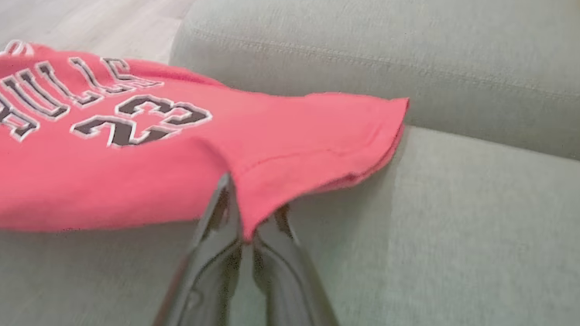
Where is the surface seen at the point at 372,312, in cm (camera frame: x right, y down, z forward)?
(4.0, 7.3, 19.5)

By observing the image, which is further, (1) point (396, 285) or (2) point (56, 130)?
(2) point (56, 130)

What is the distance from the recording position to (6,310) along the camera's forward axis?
176mm

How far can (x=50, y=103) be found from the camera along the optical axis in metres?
0.267

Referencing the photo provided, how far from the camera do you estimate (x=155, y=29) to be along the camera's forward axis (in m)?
1.149

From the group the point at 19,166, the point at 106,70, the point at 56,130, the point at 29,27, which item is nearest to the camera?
the point at 19,166

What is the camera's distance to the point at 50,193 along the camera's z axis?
0.164 m

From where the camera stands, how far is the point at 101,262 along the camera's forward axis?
19.8cm

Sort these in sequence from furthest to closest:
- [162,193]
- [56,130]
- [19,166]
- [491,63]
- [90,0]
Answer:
[90,0]
[491,63]
[56,130]
[19,166]
[162,193]

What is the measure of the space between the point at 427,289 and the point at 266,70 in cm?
34.6

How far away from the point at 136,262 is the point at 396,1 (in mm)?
450

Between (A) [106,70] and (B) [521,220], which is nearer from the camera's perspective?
(B) [521,220]

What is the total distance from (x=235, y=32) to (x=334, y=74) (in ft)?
0.456

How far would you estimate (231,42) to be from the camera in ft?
1.586

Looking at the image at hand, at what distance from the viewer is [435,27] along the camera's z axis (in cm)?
46.8

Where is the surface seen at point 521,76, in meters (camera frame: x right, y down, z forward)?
(0.249, -0.094, 0.440)

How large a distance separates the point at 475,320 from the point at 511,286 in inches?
1.30

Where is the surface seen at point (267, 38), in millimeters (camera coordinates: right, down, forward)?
(-29, -157, 477)

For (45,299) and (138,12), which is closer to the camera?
(45,299)

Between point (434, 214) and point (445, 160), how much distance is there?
60 millimetres

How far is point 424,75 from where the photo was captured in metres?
0.450

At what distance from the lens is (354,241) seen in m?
0.224

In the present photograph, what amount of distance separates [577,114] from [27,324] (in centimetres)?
53.2
